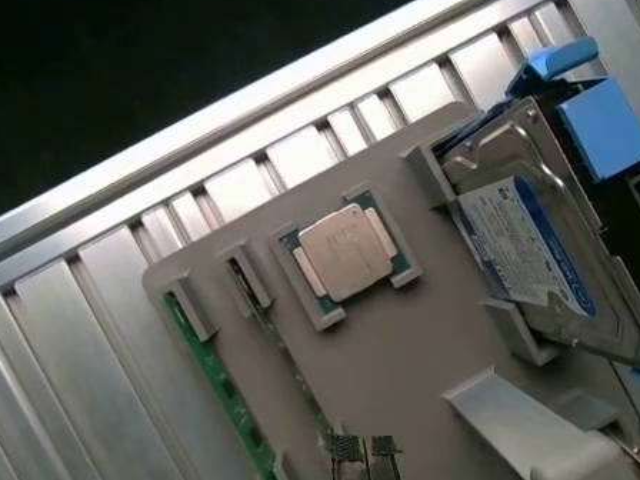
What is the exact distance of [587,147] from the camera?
0.526ft

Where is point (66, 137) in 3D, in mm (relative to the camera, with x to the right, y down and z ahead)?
(-511, -207, 1144)

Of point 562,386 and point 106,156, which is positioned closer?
point 562,386

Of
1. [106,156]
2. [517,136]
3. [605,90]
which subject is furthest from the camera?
[106,156]

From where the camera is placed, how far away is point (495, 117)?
0.659 feet

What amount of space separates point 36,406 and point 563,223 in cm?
28.9

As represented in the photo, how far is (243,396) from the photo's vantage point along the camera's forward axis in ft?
1.014

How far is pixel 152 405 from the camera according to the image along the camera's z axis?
12.45 inches

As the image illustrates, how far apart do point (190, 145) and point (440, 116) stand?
142mm

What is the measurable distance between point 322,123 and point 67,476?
244mm

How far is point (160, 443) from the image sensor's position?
1.037 feet

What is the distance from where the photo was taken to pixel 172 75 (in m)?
1.147

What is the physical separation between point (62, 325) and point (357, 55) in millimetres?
226

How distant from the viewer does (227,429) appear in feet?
1.032

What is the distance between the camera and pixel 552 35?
0.324m

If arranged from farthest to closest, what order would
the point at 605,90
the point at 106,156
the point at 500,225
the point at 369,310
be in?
the point at 106,156 > the point at 369,310 > the point at 500,225 > the point at 605,90

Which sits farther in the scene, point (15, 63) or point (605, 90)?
point (15, 63)

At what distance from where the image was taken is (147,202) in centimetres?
31.8

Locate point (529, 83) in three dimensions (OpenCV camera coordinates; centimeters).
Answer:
(6.6, -4.9, 17.4)

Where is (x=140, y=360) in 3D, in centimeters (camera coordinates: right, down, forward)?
(-10.0, 6.7, 31.6)

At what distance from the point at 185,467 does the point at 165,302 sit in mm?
101

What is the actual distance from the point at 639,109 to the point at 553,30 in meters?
0.070

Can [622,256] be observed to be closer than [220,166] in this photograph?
Yes
